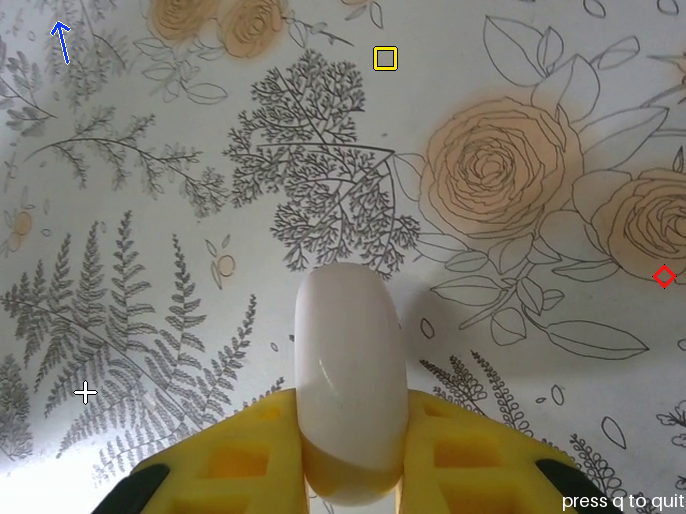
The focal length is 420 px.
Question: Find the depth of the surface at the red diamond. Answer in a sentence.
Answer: The surface at the red diamond lies at roughly 94 millimetres from the camera.

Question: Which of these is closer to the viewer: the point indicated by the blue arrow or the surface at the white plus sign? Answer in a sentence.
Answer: In the depth comparison of the point indicated by the blue arrow and the surface at the white plus sign, the closer one is the surface at the white plus sign.

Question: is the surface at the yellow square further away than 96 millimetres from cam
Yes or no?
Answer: Yes

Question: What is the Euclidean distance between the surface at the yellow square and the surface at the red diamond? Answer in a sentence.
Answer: Going straight from the surface at the yellow square to the surface at the red diamond covers 96 millimetres.

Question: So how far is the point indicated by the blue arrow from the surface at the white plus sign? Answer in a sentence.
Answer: Measured in 3D, the distance from the point indicated by the blue arrow to the surface at the white plus sign is 181 millimetres.

